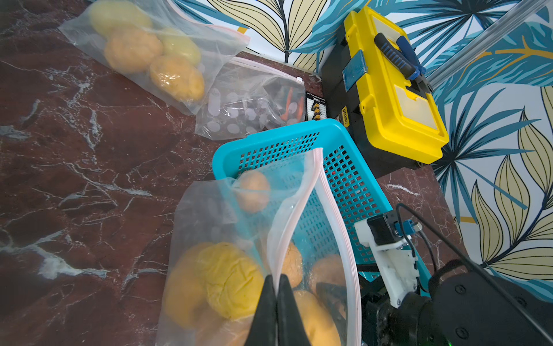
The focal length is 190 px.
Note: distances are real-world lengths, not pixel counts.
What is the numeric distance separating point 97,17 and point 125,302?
1.322ft

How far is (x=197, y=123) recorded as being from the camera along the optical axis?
36.6 cm

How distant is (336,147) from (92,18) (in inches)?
18.08

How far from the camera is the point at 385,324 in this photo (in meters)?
0.207

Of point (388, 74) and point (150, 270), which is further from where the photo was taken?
point (388, 74)

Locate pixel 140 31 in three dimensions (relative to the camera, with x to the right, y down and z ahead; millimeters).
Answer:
(-229, -222, 325)

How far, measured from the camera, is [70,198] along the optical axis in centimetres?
25.9

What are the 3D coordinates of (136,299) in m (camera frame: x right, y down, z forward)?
(-0.179, 0.153, 0.248)

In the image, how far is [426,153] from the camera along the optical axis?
0.360 m

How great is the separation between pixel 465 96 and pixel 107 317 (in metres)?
0.984

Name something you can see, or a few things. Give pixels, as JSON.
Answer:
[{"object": "zipper bag", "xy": [209, 210]}]

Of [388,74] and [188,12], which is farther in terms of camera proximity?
[188,12]

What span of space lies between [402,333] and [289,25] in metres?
0.602

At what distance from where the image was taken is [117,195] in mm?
281

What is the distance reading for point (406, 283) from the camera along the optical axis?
0.222 metres

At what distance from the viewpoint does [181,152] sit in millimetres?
341

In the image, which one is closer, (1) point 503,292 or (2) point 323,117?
(1) point 503,292

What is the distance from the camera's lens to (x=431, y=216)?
0.549 metres
